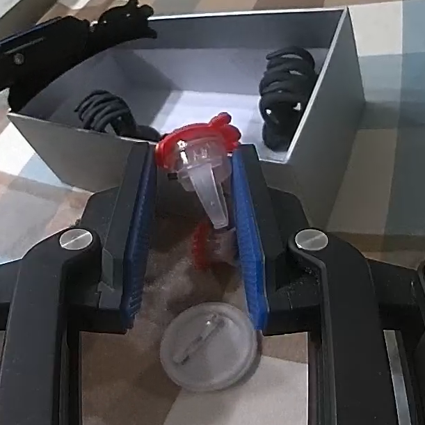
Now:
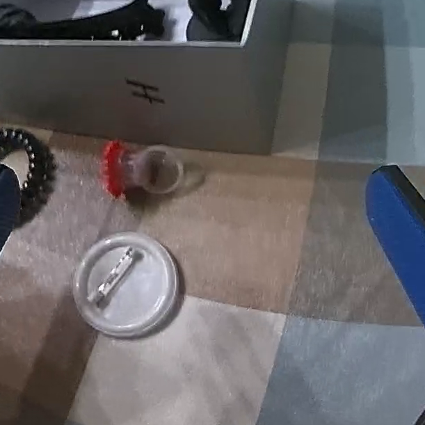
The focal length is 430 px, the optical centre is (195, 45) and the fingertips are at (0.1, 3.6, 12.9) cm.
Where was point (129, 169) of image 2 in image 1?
[216, 247]
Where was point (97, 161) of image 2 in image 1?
[186, 240]
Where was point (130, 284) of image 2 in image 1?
[212, 347]
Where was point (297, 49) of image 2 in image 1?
[364, 134]
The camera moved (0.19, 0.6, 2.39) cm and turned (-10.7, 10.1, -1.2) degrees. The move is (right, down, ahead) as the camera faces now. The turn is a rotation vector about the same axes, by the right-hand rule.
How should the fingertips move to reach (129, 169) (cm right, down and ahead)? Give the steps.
Match in image 1: (216, 247)
Lens distortion: too large to triangulate
Depth ≈ 16.5 cm
Right of the camera ≈ -2.6 cm
Down from the camera ≈ 4.9 cm
From the fingertips = (right, down, depth) - fingertips = (-2.6, 4.9, 16.5) - (0.1, 3.6, 12.9) = (-2.7, 1.3, 3.6) cm
Between the fingers? no
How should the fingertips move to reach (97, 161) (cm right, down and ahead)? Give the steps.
Match in image 1: (186, 240)
Lens distortion: too large to triangulate
Depth ≈ 18.8 cm
Right of the camera ≈ -4.5 cm
Down from the camera ≈ 5.3 cm
From the fingertips = (right, down, depth) - fingertips = (-4.5, 5.3, 18.8) - (0.1, 3.6, 12.9) = (-4.6, 1.7, 5.9) cm
Between the fingers? no
